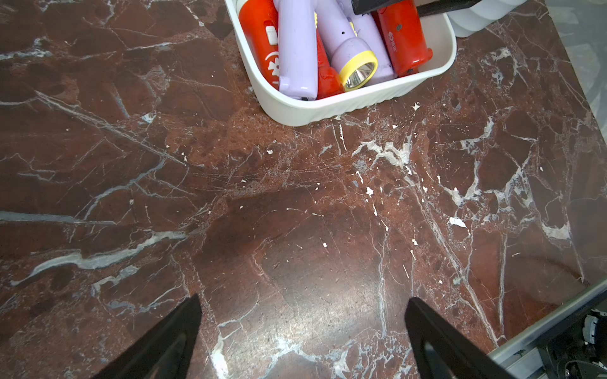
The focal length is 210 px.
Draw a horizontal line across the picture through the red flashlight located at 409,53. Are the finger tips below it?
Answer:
Yes.
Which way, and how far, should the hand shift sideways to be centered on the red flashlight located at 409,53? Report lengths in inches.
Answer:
Right by 4.7 inches.
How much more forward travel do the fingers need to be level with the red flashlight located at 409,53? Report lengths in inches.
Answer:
About 8.3 inches.
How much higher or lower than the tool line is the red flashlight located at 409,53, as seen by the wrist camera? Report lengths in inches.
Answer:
Up by 4.2 inches.
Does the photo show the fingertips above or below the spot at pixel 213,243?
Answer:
Below.
